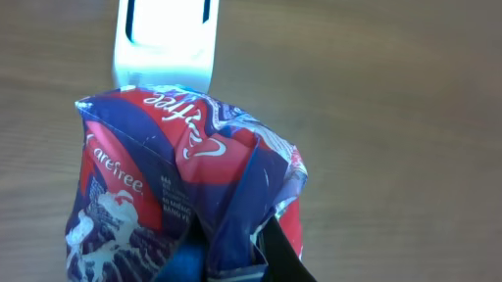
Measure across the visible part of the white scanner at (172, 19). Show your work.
Real span ~ 8.9 cm
Edges: (118, 15), (216, 24)
Span in the image = sqrt((216 - 118)**2 + (24 - 15)**2) = 98 px
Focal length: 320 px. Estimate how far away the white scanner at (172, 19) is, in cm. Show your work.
Depth = focal length * real span / span in the image = 320 * 8.9 / 98 = 29.1 cm
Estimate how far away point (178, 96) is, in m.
0.124
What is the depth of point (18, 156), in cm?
28.6
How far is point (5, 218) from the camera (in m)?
0.266
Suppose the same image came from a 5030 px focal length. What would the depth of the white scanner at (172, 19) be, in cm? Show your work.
Depth = focal length * real span / span in the image = 5030 * 8.9 / 98 = 456.8 cm
